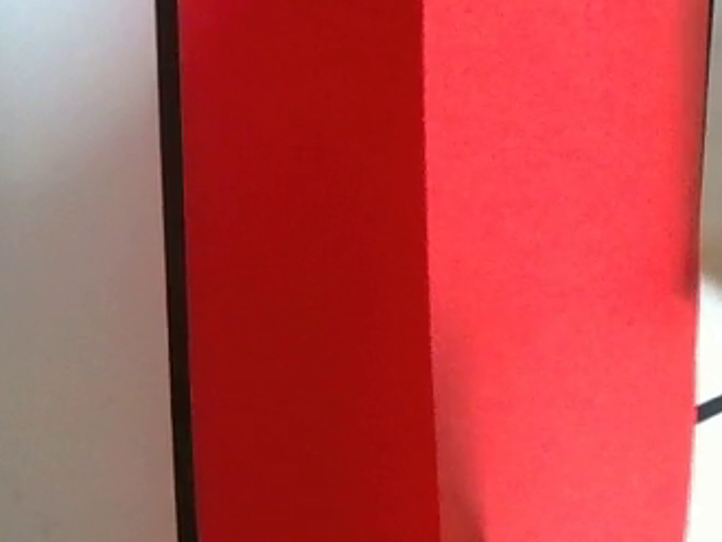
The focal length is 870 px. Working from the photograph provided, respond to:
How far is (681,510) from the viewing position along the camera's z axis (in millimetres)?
158

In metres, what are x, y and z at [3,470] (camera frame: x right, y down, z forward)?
(-0.031, 0.017, 0.078)

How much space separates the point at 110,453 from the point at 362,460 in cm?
2.7

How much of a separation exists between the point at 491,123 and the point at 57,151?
53 millimetres

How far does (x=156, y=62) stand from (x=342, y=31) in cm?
2.2

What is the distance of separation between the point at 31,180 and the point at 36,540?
3.2cm

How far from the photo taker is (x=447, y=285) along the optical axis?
106 mm

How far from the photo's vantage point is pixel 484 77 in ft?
0.350

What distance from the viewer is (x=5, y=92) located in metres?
0.074

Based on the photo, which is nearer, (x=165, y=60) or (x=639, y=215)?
(x=165, y=60)

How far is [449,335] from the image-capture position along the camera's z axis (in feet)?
0.349

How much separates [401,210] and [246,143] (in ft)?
0.067

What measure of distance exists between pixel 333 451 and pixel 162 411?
0.77 inches

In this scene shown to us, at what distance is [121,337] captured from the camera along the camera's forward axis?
84 millimetres

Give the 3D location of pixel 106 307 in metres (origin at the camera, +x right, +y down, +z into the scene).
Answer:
(-0.023, 0.003, 0.082)

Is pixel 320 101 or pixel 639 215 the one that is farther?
pixel 639 215

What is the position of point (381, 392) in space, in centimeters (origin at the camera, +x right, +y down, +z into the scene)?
(0.3, 1.4, 9.9)

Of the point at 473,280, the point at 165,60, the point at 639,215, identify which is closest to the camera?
the point at 165,60

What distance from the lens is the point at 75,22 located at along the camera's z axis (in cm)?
7.7

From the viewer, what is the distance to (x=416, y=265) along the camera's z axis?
10.1cm

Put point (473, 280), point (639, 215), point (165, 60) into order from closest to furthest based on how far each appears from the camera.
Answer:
point (165, 60), point (473, 280), point (639, 215)

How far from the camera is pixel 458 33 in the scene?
0.104 m
